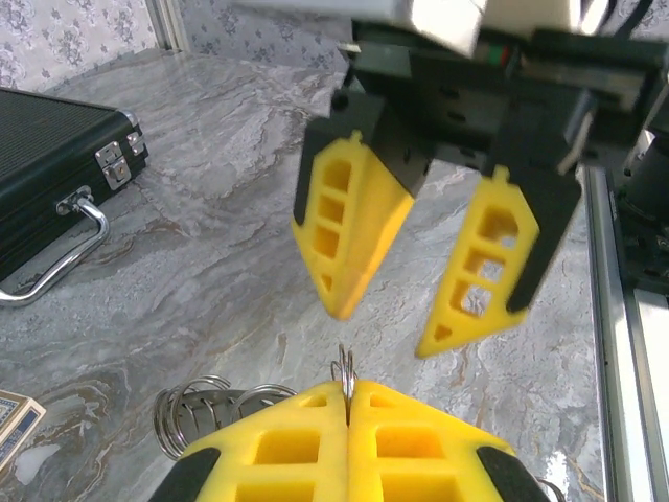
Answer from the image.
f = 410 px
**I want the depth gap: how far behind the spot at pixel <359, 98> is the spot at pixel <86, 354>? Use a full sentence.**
The spot at pixel <86, 354> is farther from the camera than the spot at pixel <359, 98> by 13.8cm.

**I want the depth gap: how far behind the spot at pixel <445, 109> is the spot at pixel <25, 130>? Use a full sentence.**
The spot at pixel <25, 130> is farther from the camera than the spot at pixel <445, 109> by 23.5cm.

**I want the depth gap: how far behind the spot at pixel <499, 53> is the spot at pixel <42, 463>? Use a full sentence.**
The spot at pixel <42, 463> is farther from the camera than the spot at pixel <499, 53> by 11.0cm.

